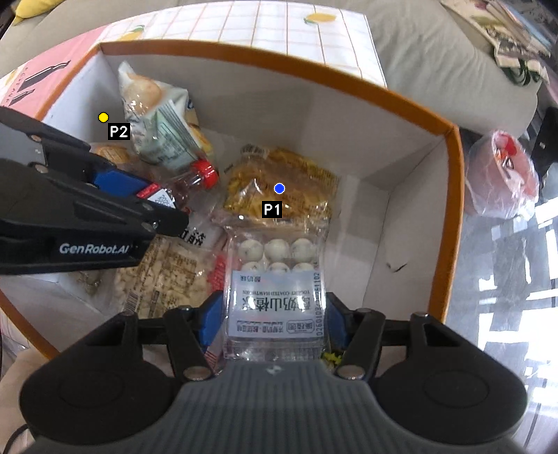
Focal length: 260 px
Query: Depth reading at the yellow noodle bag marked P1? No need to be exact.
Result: 0.19 m
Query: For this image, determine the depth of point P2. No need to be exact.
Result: 0.20 m
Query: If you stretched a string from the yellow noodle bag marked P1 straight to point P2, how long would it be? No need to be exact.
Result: 0.19 m
